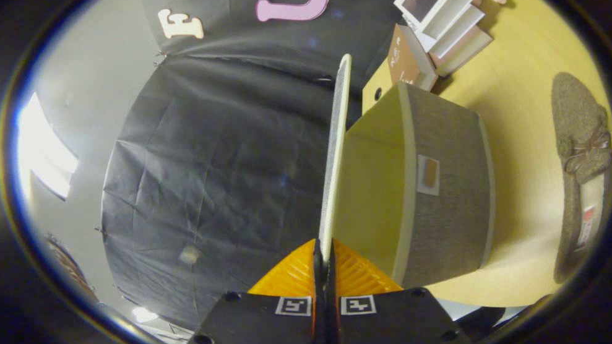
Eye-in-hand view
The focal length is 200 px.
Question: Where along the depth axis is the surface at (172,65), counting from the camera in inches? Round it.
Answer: 36 inches

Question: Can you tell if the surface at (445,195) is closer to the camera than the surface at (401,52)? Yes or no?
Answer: yes

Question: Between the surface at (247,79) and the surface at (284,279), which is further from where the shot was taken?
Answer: the surface at (247,79)

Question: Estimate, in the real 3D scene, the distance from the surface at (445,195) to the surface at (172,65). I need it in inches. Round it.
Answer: 59 inches

